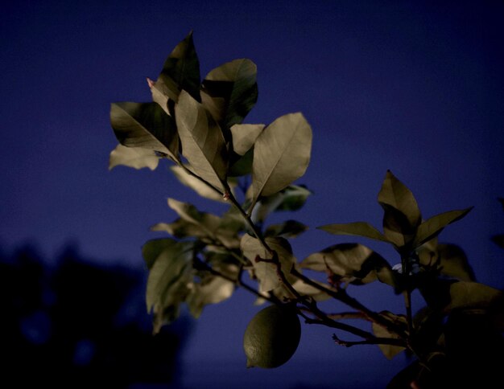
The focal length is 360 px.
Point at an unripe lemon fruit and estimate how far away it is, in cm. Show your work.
Location: (271, 337)
Opposite edges: (252, 366), (291, 307)
Span in pixels = √((291 - 252)² + (366 - 307)²) = 71 px
Physical span ≈ 6.5 cm
Distance from the camera = focal length · physical span / span in pixels = 360 · 6.5 / 71 = 33.0 cm
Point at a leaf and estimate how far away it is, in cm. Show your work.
Location: (201, 141)
Opposite edges: (182, 92), (221, 190)
Span in pixels = √((221 - 182)² + (190 - 92)²) = 105 px
Physical span ≈ 8.8 cm
Distance from the camera = focal length · physical span / span in pixels = 360 · 8.8 / 105 = 30.2 cm
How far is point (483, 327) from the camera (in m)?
0.307
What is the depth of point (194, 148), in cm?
29.7
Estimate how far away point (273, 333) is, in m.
0.320
